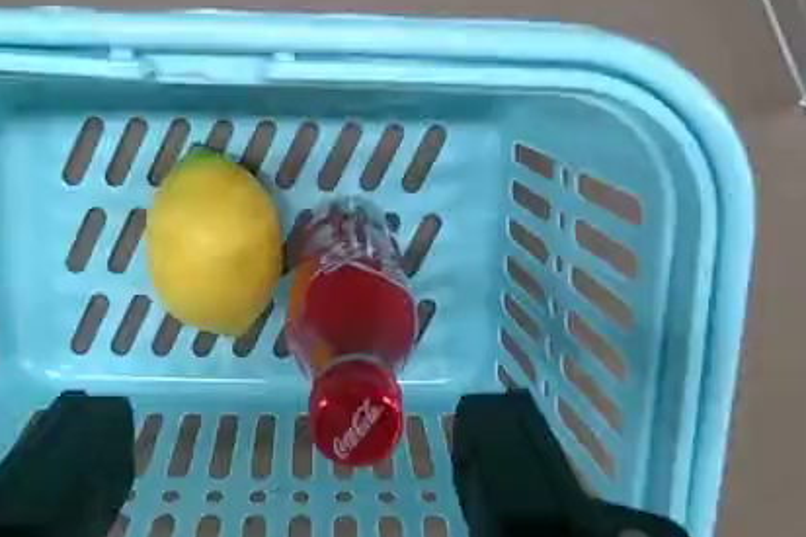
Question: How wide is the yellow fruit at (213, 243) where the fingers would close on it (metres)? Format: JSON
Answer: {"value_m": 0.068}

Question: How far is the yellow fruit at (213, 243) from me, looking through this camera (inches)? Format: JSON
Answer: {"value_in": 13.3}

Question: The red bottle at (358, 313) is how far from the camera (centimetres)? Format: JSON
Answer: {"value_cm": 26.5}

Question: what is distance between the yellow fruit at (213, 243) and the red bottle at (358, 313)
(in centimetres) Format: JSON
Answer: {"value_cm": 9.9}

